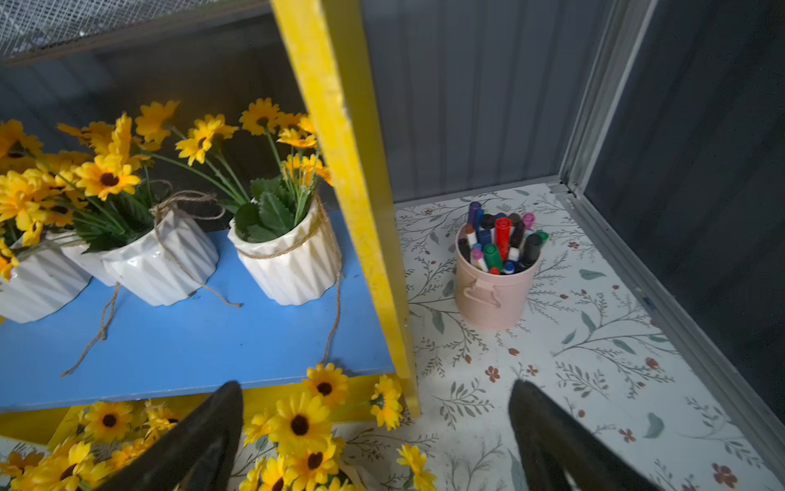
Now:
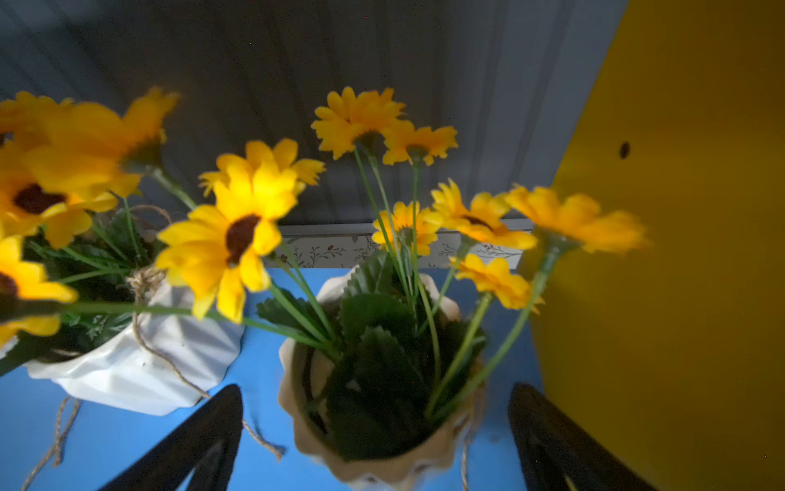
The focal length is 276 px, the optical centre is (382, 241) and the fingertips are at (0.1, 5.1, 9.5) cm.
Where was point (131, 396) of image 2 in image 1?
[153, 278]
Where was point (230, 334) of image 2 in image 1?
[208, 255]
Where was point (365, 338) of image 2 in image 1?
[262, 195]
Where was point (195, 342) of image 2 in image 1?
[187, 249]
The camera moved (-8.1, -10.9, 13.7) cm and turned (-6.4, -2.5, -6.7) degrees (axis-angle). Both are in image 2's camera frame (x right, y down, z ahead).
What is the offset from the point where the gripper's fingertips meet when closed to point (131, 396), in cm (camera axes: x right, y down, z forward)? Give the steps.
Match in image 1: (153, 278)
Lens distortion: small
Without the rotation = (153, 278) rotated by (6.4, 2.5, 6.7) degrees = (172, 221)
Parallax in y = 221 − 396 = -175 px
Pixels from centre = 221 − 241 = -20 px
Depth = (focal length × move down − pixels from centre × move ahead) ÷ parallax = (276 × (-10.9) − (-20) × 13.7) ÷ (-175) = (-3008.4 − (-274)) ÷ (-175) = -2734.4 ÷ (-175) = 15.6 cm
Right of the camera ≈ -14.2 cm
Down from the camera ≈ 8.2 cm
From the fingertips = (right, down, depth) − fingertips = (-14.2, 8.2, 15.6) − (0.1, 5.1, 9.5) = (-14.3, 3.1, 6.1) cm
Between the fingers? no
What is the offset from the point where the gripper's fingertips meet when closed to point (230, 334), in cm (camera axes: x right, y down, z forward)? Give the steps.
Match in image 1: (208, 255)
Lens distortion: small
Without the rotation = (208, 255) rotated by (6.4, 2.5, 6.7) degrees = (225, 205)
Parallax in y = 205 − 334 = -129 px
Pixels from centre = 205 − 241 = -36 px
Depth = (focal length × move down − pixels from centre × move ahead) ÷ parallax = (276 × (-10.9) − (-36) × 13.7) ÷ (-129) = (-3008.4 − (-493.2)) ÷ (-129) = -2515.2 ÷ (-129) = 19.5 cm
Right of the camera ≈ -10.8 cm
Down from the camera ≈ 6.1 cm
From the fingertips = (right, down, depth) − fingertips = (-10.8, 6.1, 19.5) − (0.1, 5.1, 9.5) = (-10.9, 1.0, 10.0) cm
Between the fingers? no
